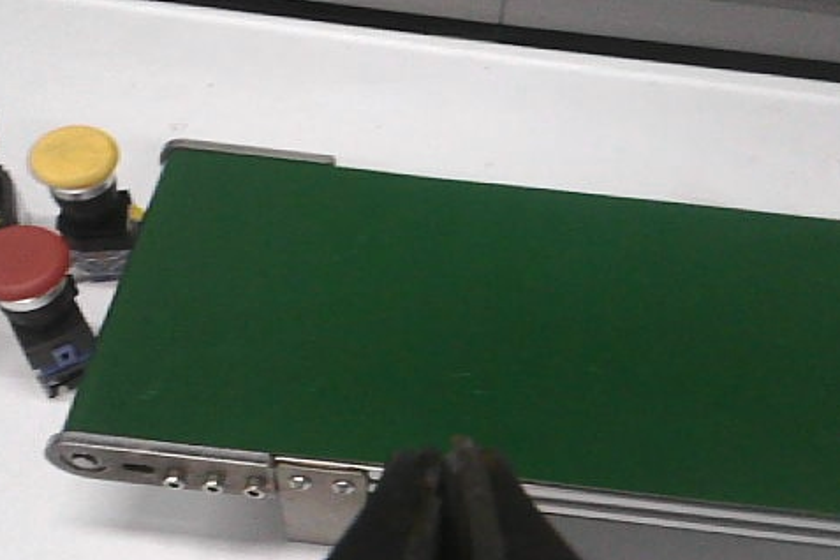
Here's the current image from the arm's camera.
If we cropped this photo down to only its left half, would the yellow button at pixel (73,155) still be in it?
yes
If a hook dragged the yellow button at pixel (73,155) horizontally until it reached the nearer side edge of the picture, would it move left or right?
left
